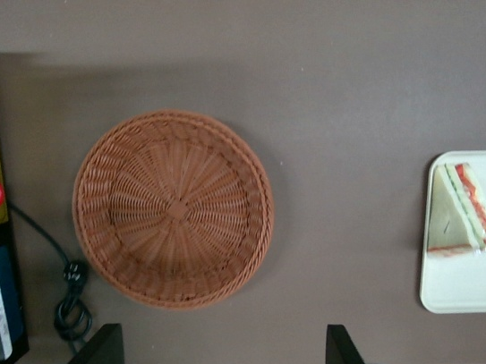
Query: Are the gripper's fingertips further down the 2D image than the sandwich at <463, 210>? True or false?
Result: True
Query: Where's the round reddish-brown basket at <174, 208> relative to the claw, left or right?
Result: Left
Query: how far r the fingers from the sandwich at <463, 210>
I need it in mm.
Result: ~446 mm
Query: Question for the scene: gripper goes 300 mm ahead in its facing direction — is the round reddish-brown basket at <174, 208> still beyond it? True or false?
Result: True
